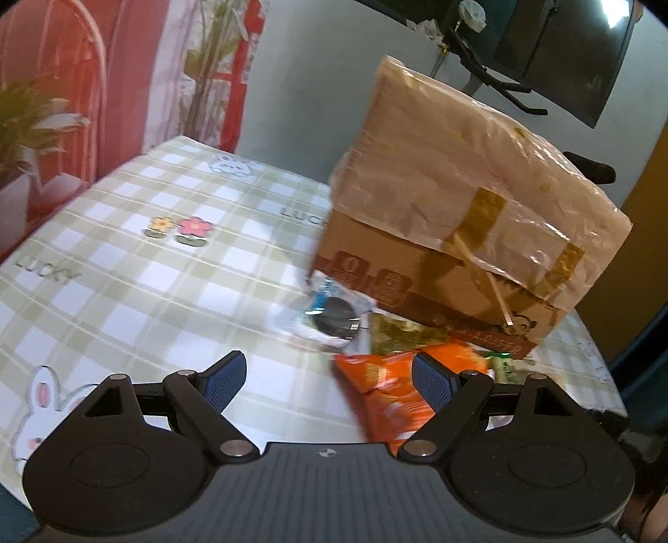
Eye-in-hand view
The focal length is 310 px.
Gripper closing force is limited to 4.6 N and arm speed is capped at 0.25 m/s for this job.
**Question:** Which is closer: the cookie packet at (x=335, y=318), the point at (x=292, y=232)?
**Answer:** the cookie packet at (x=335, y=318)

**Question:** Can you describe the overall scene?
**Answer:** A table with a green and white checked cloth, decorated with bunnies and flowers, holds a cardboard box partly covered in brown paper and tape. Several small wrapped packets, including a bright orange one, lie in front of it. A black two-jawed gripper reaches in from the bottom, and a pale wall and a colourful printed backdrop are behind the table.

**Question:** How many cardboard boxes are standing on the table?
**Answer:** There is one cardboard box on the table.

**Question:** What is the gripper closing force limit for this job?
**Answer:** The gripper closing force is limited to 4.6 N.

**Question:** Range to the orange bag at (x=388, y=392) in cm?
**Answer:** 19.9 cm

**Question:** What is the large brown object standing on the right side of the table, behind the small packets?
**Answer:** A cardboard box

